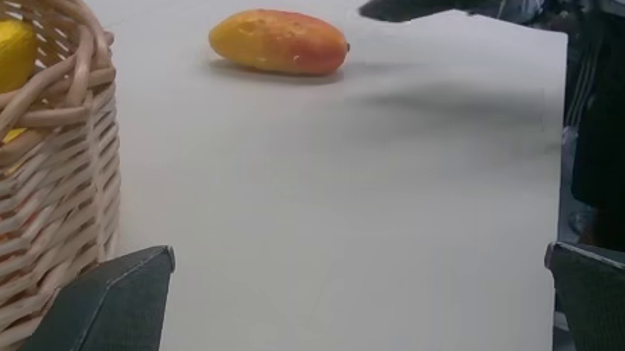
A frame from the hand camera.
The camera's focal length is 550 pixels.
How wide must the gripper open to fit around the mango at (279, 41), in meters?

0.044 meters wide.

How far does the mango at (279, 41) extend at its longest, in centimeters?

Roughly 10.7 centimeters at its longest.

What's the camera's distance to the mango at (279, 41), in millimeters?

412 millimeters, roughly.

